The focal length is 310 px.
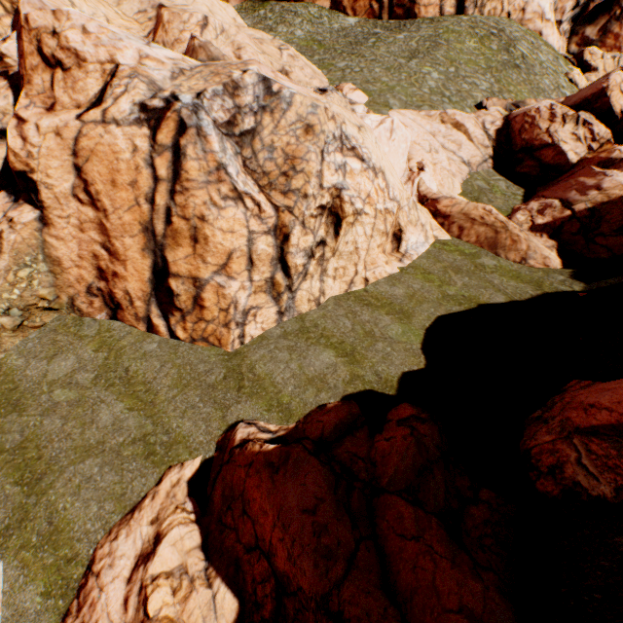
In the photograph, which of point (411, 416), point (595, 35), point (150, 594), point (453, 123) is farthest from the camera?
point (595, 35)

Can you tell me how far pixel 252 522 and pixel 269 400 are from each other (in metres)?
3.45

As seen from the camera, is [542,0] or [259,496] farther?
[542,0]

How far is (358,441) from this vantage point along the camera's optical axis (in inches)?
350

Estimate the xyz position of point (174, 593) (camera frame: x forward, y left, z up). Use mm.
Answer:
(6488, 2849, -5870)

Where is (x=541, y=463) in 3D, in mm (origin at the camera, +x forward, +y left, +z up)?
(7418, -5482, -3628)

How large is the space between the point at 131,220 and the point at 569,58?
202 feet

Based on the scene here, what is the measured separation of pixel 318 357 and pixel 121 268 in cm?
783

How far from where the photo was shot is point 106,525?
25.0 feet

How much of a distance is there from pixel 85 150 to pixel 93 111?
4.24 ft

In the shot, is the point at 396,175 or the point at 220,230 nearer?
the point at 220,230

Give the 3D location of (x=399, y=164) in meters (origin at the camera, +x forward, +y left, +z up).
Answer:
(18.41, -5.21, 8.66)

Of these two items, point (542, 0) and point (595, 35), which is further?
point (595, 35)

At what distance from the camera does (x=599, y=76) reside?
41094 mm

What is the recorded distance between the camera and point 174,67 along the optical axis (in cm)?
1124

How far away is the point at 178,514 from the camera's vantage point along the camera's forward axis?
7582 mm

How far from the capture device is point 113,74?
1050cm

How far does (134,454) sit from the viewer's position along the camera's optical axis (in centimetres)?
876

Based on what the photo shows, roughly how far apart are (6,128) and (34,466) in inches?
519

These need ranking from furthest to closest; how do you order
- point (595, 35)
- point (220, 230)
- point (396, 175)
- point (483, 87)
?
point (595, 35)
point (483, 87)
point (396, 175)
point (220, 230)

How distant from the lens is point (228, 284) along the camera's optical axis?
35.8 ft

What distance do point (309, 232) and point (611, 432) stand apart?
977cm

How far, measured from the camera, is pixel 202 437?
29.8 ft
